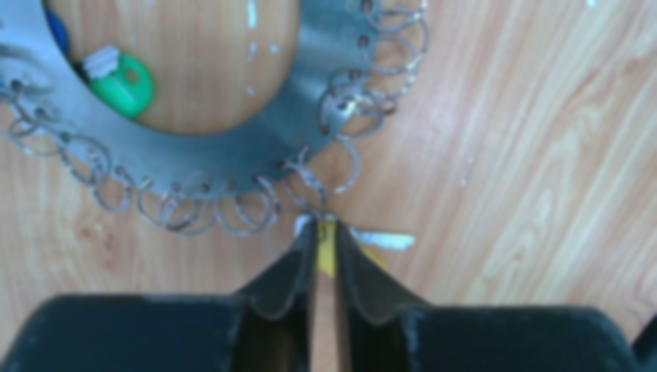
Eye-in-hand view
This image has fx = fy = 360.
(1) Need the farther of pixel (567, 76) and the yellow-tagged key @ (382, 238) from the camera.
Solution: The yellow-tagged key @ (382, 238).
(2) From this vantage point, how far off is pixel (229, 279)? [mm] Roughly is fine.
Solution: 176 mm.
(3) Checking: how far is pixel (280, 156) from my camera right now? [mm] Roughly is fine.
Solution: 144 mm.
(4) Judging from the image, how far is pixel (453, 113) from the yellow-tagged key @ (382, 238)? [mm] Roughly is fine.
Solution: 62 mm.
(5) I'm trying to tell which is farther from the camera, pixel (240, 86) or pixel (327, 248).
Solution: Pixel (327, 248).
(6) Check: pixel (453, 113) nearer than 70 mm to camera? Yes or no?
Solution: No.
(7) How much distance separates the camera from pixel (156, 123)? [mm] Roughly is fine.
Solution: 143 mm.
